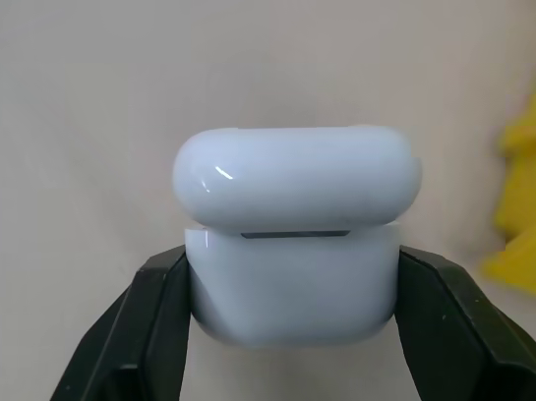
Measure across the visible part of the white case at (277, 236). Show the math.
Actual size ~ 4.6 cm
Edges: (185, 239), (398, 234)
Apparent size = sqrt((398 - 185)**2 + (239 - 234)**2) = 213 px
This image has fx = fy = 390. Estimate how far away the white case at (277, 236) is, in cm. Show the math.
Depth = focal length * actual size / apparent size = 390 * 4.6 / 213 = 8.4 cm
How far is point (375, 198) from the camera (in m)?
0.071
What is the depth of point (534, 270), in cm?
10.9
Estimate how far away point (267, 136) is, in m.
0.073
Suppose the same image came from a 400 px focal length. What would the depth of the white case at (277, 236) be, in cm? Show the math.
Depth = focal length * actual size / apparent size = 400 * 4.6 / 213 = 8.6 cm
